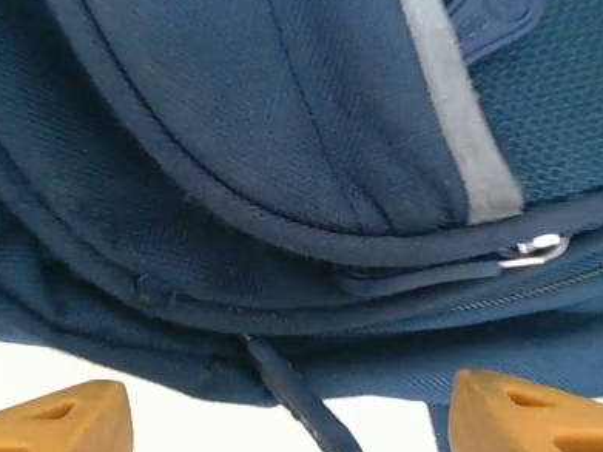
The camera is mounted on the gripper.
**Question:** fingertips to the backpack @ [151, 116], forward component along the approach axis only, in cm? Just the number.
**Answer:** 2.1

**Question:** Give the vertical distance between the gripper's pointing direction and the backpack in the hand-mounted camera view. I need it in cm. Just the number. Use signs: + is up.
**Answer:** +4.0

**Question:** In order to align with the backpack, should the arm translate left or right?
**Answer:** left

